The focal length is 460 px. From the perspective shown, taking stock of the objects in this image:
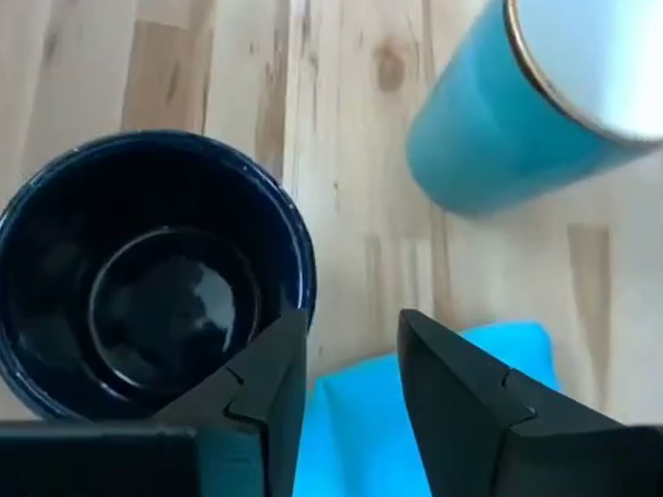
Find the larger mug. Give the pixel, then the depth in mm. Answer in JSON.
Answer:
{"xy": [565, 98], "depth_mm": 164}

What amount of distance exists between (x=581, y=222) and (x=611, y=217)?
2.4cm

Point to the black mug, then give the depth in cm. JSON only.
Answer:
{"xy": [145, 313], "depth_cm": 18.9}

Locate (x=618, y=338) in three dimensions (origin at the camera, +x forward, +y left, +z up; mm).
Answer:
(283, -175, -55)

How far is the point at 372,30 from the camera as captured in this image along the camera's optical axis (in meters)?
0.29

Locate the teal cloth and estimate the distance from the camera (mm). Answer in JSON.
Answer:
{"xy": [366, 426], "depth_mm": 214}

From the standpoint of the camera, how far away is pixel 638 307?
292mm

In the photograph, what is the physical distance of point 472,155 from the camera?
21.4 centimetres

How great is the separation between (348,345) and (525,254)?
0.412ft

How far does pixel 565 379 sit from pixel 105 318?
0.25 meters

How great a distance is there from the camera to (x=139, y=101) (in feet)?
0.81

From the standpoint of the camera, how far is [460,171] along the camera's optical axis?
0.23 meters

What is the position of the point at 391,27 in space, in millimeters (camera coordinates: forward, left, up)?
(299, -38, 143)

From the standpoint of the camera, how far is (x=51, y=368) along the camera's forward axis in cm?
14.4

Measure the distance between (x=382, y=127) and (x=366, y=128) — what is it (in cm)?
1.0

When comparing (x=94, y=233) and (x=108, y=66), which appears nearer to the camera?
(x=94, y=233)

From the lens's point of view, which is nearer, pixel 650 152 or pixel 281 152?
pixel 650 152

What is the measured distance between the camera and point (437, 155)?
0.24 m

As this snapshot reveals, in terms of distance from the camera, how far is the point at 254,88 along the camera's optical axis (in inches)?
10.41

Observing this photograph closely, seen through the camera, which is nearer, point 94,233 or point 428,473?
point 428,473
